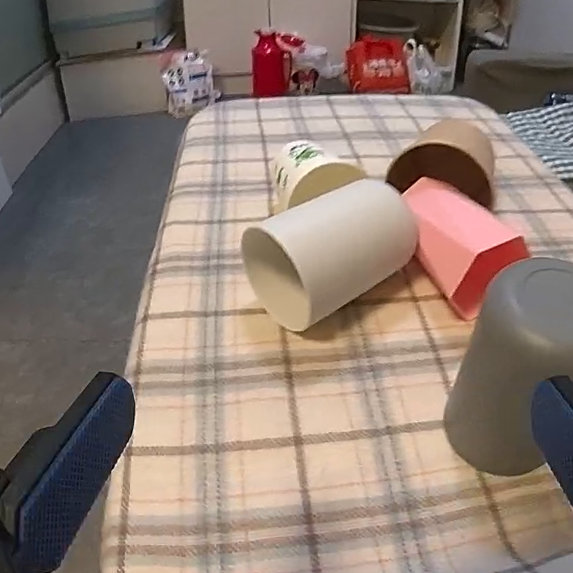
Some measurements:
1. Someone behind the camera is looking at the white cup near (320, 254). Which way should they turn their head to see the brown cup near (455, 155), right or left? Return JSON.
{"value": "right"}
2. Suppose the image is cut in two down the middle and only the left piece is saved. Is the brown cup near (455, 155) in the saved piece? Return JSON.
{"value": "no"}
